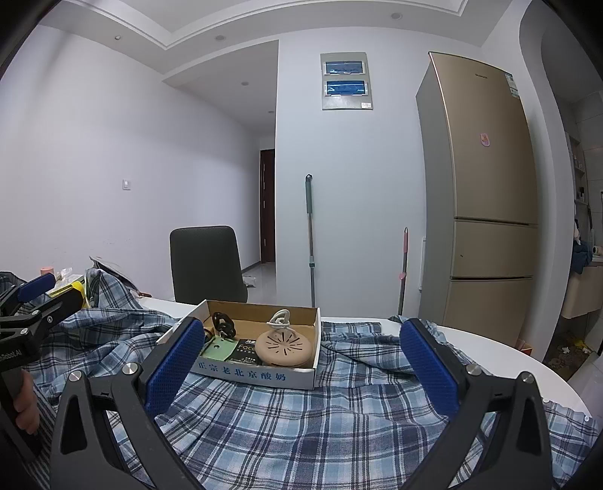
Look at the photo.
The estimated depth of the fridge at column 486, row 196 from the camera is 0.71 metres.
Depth-wise, of the dark chair at column 205, row 264 and the mop at column 311, row 241, the nearer is the dark chair.
The Euclidean distance from the mop at column 311, row 241 to the spot at pixel column 107, row 222 measures 1.58 metres.
Along the camera's viewing axis, the spot at pixel column 225, row 212 is 3.16 metres out.
